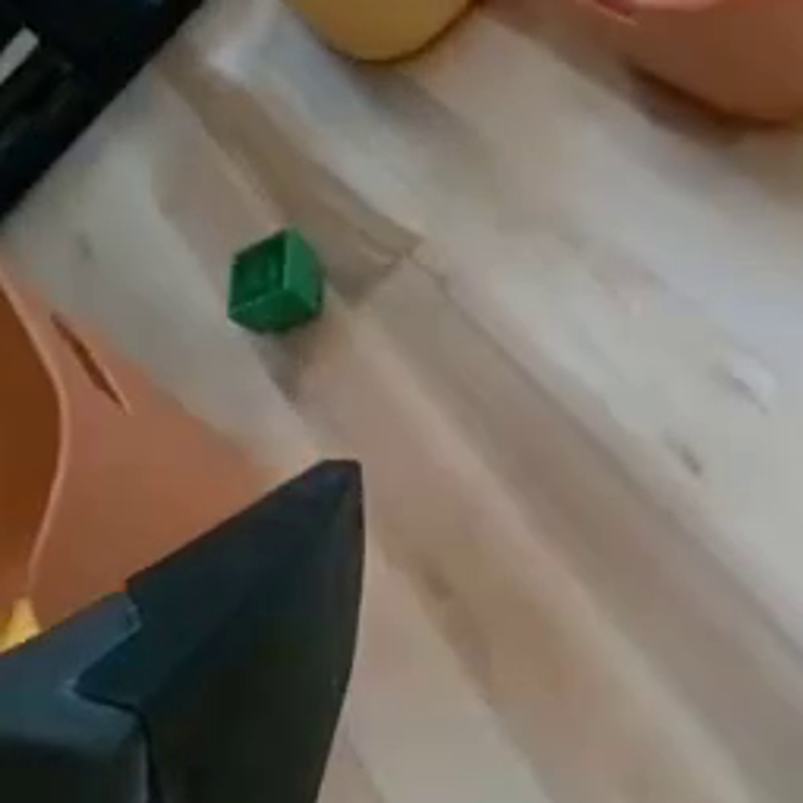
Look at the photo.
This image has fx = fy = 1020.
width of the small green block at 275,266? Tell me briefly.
Around 3.9 cm across.
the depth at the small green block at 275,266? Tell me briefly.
Around 41.6 cm.
